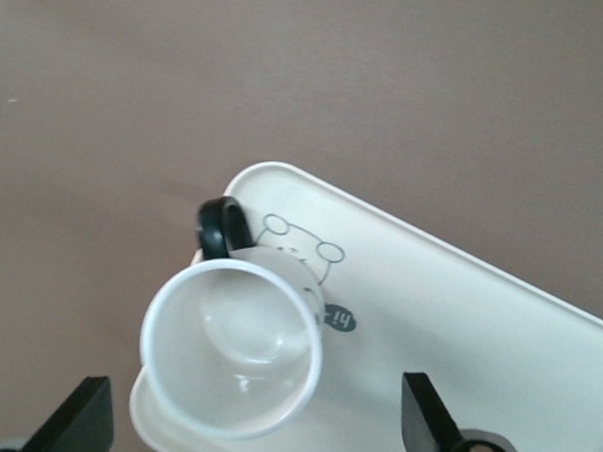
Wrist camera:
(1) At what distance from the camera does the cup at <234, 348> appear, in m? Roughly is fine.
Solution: Roughly 0.35 metres.
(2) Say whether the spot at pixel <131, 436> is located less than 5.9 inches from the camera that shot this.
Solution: No.
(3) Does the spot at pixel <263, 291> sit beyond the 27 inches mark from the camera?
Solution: No.
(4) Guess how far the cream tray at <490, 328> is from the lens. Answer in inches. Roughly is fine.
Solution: Approximately 13 inches.
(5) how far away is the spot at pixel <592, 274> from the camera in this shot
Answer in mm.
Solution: That's 321 millimetres.
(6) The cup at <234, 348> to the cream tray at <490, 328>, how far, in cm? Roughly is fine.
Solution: The distance is about 17 centimetres.
